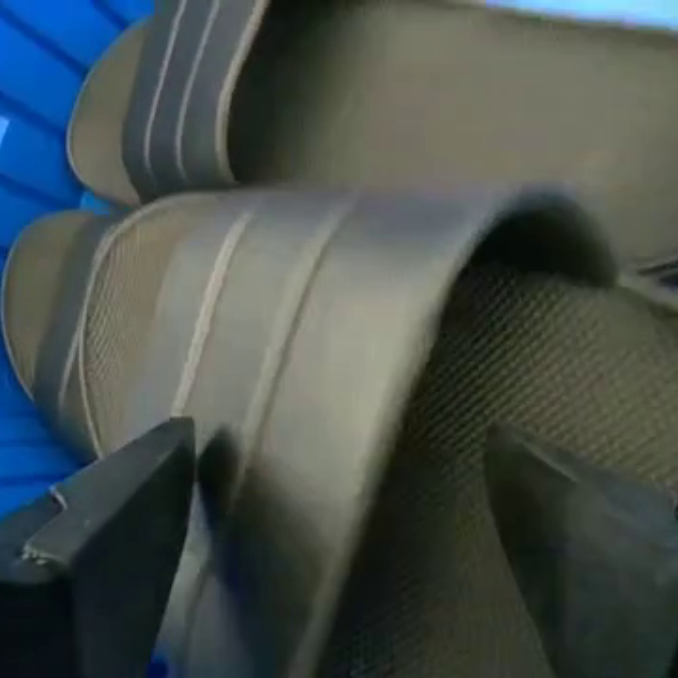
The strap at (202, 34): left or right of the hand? Left.
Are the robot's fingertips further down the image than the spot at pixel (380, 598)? No.
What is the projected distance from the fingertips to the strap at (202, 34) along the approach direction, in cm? About 13.4 centimeters.
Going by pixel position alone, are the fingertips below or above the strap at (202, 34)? Below.
